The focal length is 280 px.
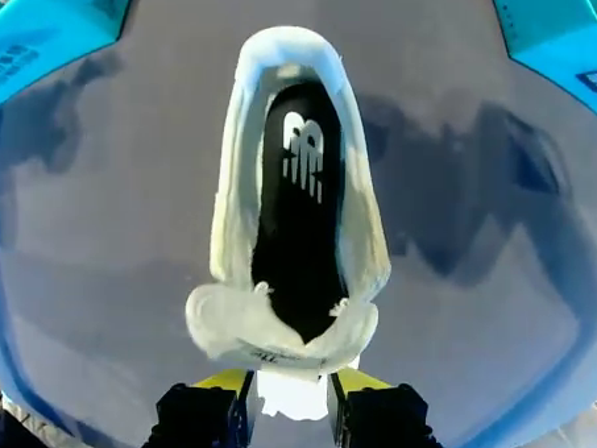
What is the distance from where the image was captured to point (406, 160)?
21.9cm

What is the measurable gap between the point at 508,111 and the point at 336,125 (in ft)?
0.66

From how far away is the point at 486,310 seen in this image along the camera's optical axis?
0.792 ft

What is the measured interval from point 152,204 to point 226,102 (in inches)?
4.37

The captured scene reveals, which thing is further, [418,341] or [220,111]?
[418,341]

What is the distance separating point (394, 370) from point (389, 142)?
22.6cm

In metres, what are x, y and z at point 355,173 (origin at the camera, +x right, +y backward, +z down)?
(0.028, -0.133, -0.025)

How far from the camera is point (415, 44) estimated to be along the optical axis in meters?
0.20

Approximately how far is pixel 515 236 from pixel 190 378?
0.39 metres

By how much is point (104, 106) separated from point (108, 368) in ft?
1.02

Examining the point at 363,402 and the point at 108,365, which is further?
the point at 108,365

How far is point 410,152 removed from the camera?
21.8cm

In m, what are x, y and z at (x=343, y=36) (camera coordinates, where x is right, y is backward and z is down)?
(0.039, -0.202, -0.167)

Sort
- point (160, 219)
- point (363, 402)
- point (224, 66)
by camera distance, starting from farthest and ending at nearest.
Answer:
point (160, 219), point (224, 66), point (363, 402)

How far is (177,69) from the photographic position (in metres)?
0.21

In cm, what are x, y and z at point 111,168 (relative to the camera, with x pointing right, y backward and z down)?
(-17.8, -22.0, -6.0)

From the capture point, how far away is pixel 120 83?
206 millimetres

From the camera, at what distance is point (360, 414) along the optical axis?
0.07 metres

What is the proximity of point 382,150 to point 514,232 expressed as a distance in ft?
0.56

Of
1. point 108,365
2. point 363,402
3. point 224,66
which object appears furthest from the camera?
point 108,365

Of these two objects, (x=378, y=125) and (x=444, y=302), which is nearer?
(x=378, y=125)

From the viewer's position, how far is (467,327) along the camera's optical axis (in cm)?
24.4

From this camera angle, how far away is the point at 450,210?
0.23 metres
